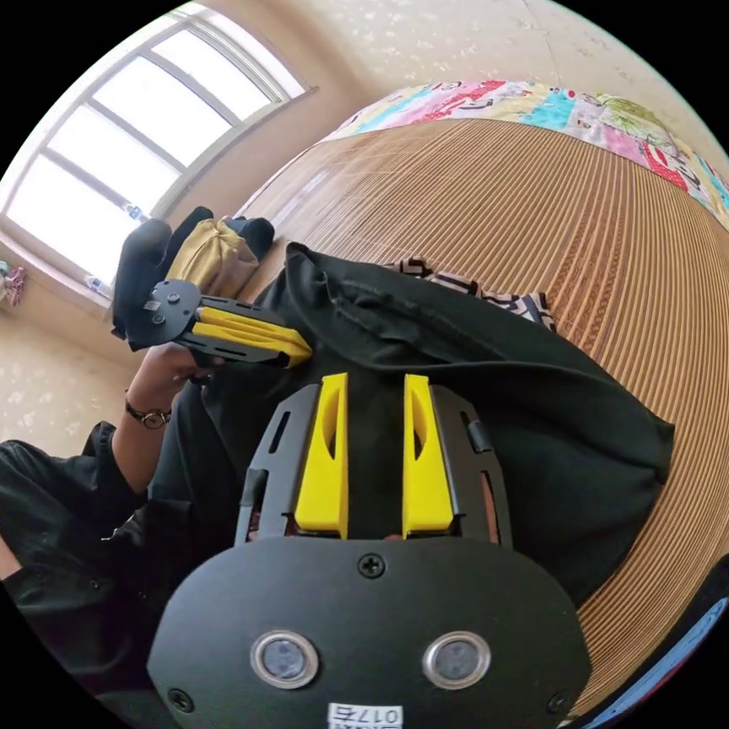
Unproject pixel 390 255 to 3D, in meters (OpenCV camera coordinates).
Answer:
(0.033, -0.146, 0.297)

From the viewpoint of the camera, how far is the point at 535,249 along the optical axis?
0.208 m

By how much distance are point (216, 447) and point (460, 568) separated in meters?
0.512

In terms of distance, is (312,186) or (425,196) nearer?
(425,196)

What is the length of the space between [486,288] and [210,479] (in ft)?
1.847

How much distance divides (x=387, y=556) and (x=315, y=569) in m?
0.017

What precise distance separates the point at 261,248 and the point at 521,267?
50.9 centimetres

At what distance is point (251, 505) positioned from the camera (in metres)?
0.059

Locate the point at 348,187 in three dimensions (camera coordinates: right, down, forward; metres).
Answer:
(-0.036, -0.389, 0.443)

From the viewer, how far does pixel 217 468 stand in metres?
0.401

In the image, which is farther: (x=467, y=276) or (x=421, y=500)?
(x=467, y=276)

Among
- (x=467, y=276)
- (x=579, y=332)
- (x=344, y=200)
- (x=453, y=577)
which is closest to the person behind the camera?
(x=453, y=577)

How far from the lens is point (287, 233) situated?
483 millimetres

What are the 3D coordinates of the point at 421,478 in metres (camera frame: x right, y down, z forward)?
(0.018, 0.035, 0.067)

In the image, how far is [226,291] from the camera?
44.8 centimetres

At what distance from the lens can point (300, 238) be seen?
436mm

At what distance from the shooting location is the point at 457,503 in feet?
0.191

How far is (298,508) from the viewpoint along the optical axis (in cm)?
5.9

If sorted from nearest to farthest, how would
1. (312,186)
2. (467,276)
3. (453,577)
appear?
(453,577), (467,276), (312,186)

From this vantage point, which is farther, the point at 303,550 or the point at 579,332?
the point at 579,332

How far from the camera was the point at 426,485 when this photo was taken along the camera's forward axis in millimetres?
65

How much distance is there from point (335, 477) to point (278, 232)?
0.608 metres

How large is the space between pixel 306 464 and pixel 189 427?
0.492 meters
